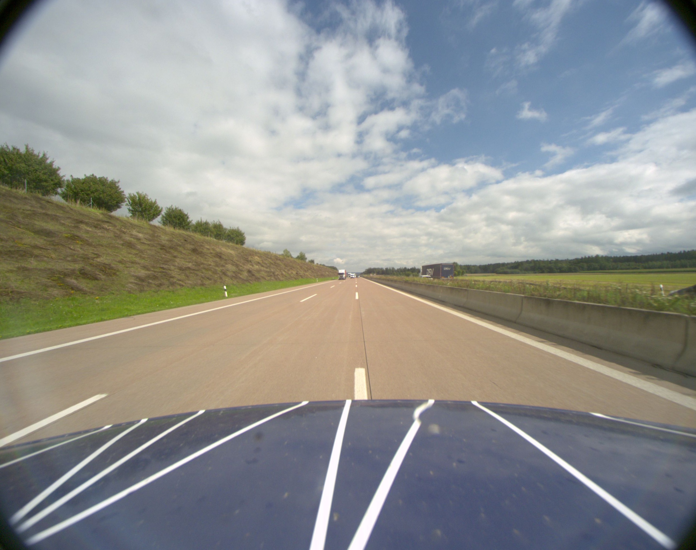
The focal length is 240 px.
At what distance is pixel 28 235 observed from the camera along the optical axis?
15.7m

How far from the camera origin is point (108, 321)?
33.6 ft

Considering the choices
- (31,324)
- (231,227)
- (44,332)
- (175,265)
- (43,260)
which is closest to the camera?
(44,332)

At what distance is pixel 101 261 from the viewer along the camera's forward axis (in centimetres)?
1799

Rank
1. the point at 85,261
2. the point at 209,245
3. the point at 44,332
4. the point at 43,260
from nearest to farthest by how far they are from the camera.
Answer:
the point at 44,332 → the point at 43,260 → the point at 85,261 → the point at 209,245

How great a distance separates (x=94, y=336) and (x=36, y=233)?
52.8 ft

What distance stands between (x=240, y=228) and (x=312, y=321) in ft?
204

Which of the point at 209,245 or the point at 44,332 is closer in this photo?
the point at 44,332

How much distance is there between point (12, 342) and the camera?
727 centimetres

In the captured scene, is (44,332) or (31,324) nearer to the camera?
(44,332)

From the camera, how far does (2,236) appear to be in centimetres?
1420

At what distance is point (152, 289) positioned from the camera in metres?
18.7

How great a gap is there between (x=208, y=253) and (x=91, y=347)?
3352cm

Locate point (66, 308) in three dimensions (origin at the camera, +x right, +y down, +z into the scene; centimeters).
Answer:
(-1409, 153, 1216)

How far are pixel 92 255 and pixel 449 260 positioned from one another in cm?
4578

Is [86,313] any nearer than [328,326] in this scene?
No

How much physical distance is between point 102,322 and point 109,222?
22180 millimetres

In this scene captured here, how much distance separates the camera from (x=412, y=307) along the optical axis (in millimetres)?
11992

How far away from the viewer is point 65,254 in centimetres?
1602

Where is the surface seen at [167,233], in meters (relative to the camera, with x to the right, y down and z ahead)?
(-24.86, -6.07, 33.36)

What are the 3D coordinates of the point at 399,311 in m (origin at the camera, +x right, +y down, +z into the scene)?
(2.20, 1.49, 10.71)

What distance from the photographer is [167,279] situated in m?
21.4

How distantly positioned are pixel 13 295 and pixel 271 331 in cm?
1355
